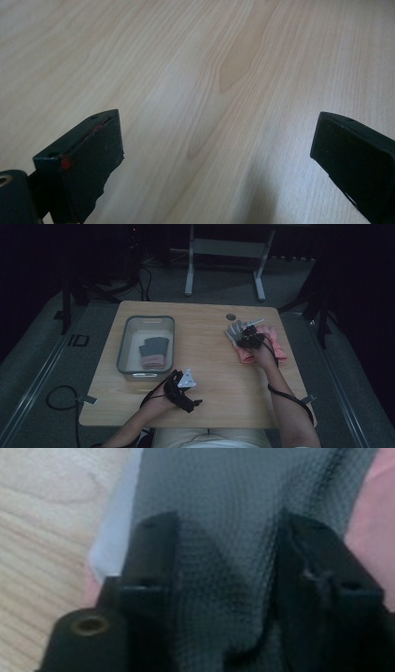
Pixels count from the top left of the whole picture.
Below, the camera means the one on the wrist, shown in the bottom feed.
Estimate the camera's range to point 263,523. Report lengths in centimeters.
That's 9.4 centimeters.
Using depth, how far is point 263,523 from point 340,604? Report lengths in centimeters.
They're about 2.7 centimeters apart.
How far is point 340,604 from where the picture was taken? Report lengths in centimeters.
Point 340,604 sits about 7.3 centimeters away.
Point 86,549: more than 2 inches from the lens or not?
Yes
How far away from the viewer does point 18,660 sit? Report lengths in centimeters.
Around 12.1 centimeters.
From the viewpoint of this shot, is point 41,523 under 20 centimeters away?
Yes
